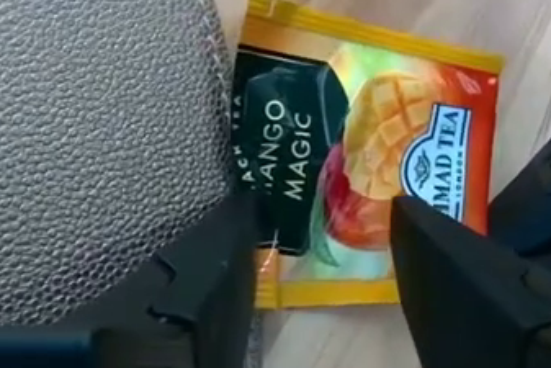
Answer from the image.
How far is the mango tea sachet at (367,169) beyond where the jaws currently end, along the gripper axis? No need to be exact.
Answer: Ignoring sideways offset, the mango tea sachet at (367,169) is ahead of the fingertips along the gripper's axis by 1cm.
